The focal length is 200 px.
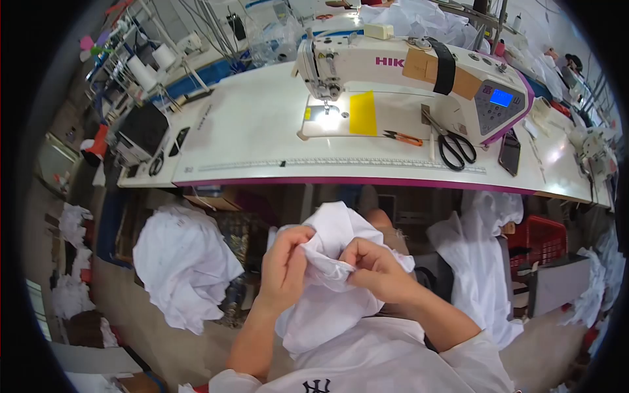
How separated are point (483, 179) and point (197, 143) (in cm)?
89.1

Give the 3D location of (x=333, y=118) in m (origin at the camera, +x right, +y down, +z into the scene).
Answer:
(0.028, -0.233, 0.512)

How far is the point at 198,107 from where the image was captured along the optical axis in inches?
26.54

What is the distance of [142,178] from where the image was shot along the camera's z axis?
626mm

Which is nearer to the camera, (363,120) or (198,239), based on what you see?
(363,120)

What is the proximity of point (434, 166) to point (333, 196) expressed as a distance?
2.640 ft

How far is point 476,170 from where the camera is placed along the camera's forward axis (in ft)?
1.299

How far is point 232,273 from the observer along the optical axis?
0.706m

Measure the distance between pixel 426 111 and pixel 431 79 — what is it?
7.14 inches

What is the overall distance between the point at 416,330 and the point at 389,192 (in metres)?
0.779

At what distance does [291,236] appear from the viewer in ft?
0.921

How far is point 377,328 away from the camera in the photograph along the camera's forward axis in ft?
1.209

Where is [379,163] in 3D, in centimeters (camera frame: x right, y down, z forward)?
(13.0, -9.5, 44.6)

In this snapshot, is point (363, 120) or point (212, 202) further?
point (212, 202)

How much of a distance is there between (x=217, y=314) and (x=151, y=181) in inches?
24.29

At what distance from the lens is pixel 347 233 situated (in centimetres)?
33.0

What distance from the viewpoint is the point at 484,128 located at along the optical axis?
1.173 feet

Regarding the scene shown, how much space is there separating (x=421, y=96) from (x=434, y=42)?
0.225 m

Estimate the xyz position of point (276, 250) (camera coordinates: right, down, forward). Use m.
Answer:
(-0.065, 0.063, 0.270)

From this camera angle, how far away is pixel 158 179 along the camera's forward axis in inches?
23.43
